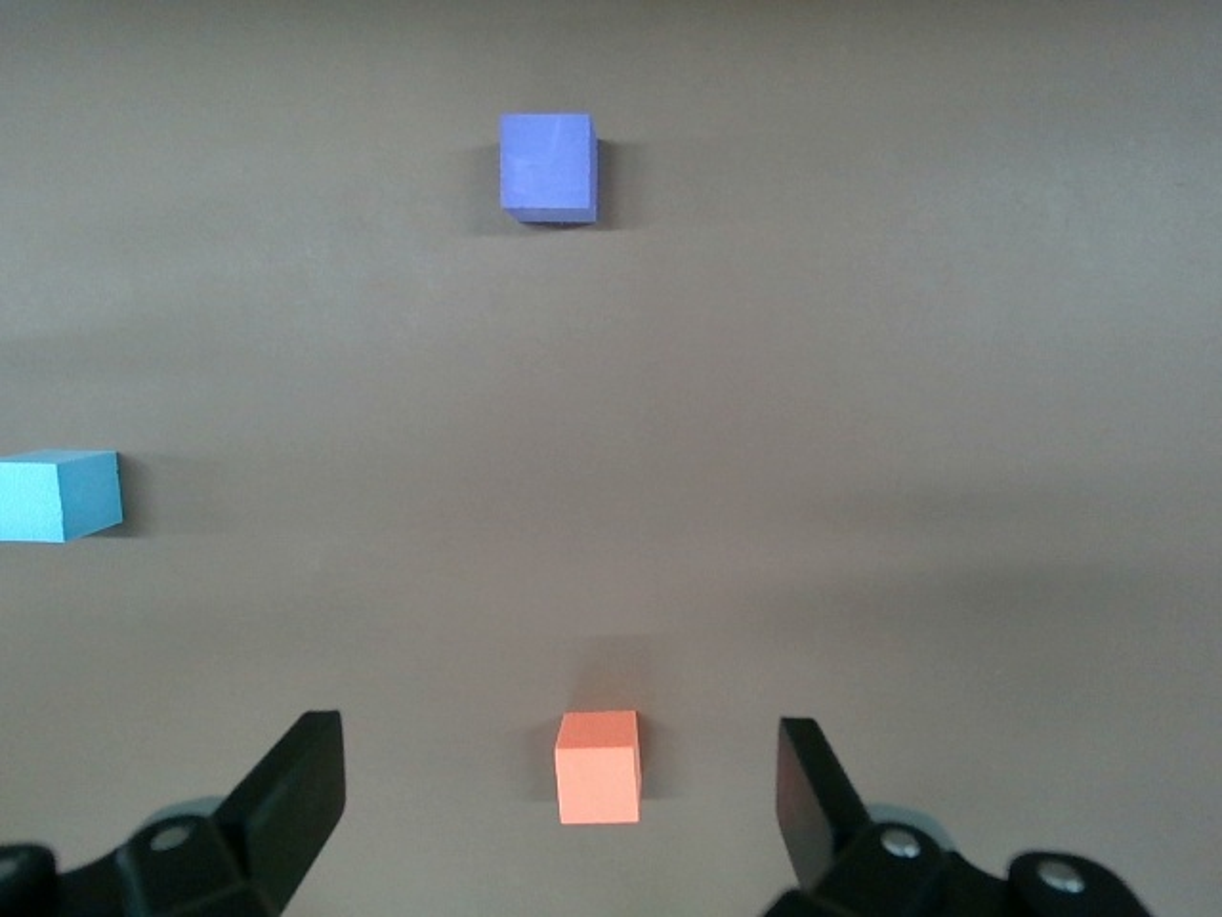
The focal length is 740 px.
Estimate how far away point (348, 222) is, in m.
0.556
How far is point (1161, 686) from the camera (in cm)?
58.5
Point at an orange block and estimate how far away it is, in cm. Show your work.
Location: (596, 744)
Edge pixels: (598, 711), (598, 822)
Size in pixels = 822 - 711 = 111 px
Real size ≈ 8.3 cm
Depth = focal length · real size / size in pixels = 740 · 8.3 / 111 = 55.3 cm
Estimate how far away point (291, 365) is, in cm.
57.6
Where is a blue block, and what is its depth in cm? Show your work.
Location: (58, 495)
Edge pixels: (61, 451), (61, 541)
Size in pixels = 541 - 451 = 90 px
Real size ≈ 6.8 cm
Depth = focal length · real size / size in pixels = 740 · 6.8 / 90 = 55.9 cm
